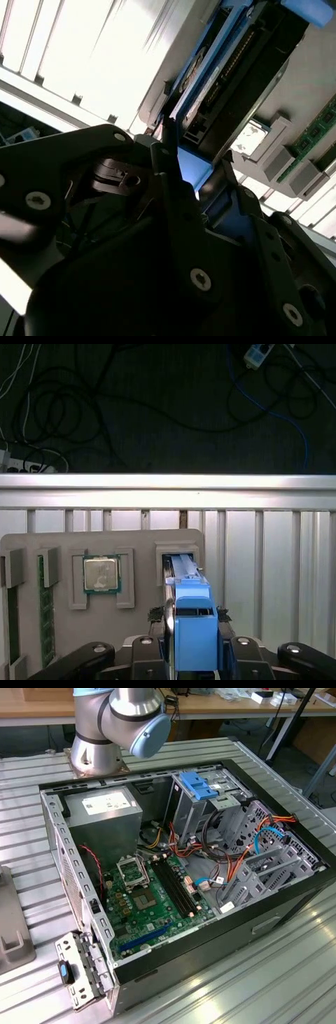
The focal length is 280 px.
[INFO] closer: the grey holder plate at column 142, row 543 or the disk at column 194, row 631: The disk
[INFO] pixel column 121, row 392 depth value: 1.09 metres
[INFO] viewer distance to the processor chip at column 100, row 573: 0.27 metres
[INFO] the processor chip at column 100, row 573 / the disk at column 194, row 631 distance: 0.16 metres
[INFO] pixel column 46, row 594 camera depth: 0.26 metres
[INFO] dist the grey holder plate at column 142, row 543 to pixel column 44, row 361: 1.13 metres
